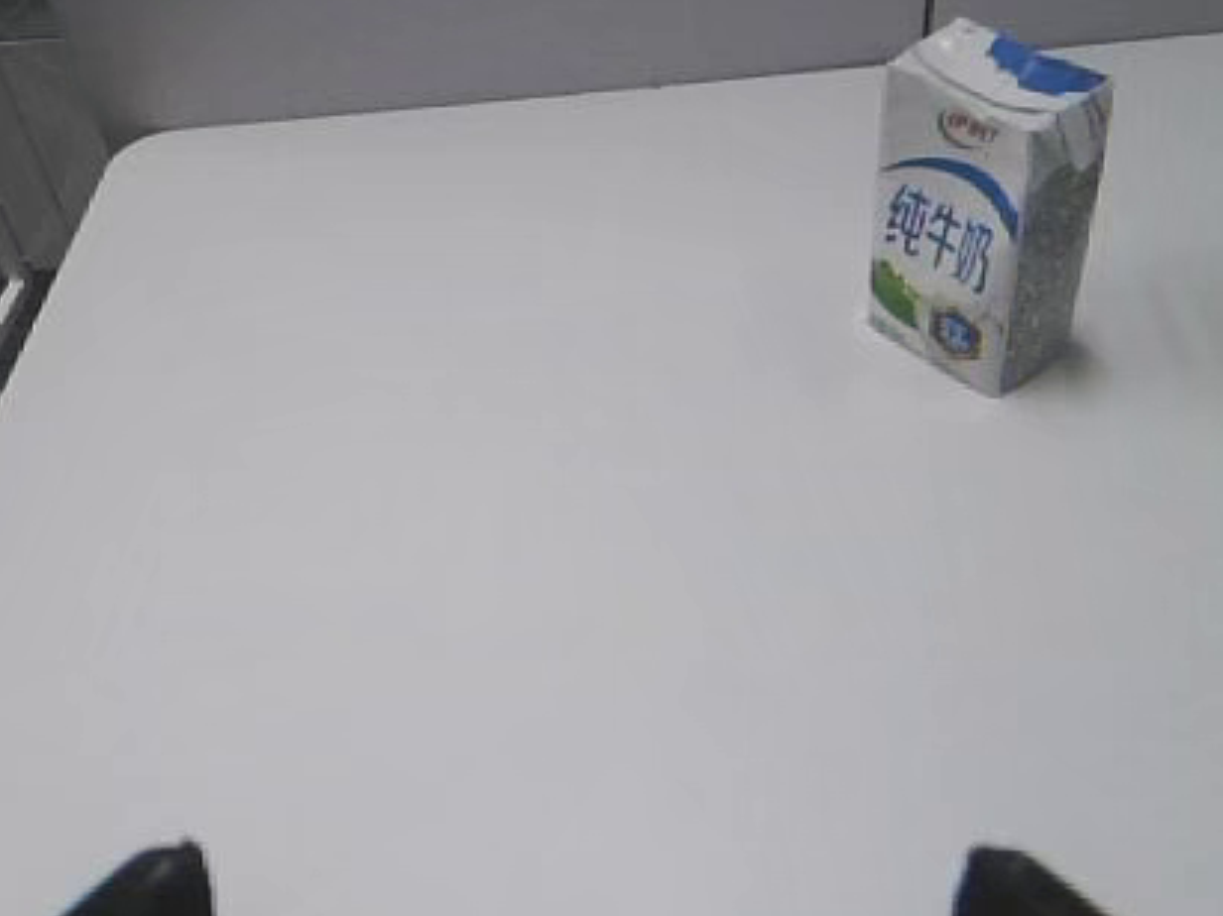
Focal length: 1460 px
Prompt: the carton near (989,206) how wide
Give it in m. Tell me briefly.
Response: The carton near (989,206) has a width of 0.067 m.

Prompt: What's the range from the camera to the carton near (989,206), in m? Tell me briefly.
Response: From the viewpoint of this photo, the carton near (989,206) is 0.444 m away.

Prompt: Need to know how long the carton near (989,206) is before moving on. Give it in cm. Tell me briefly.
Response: Physically, the carton near (989,206) is about 11.0 cm in length.

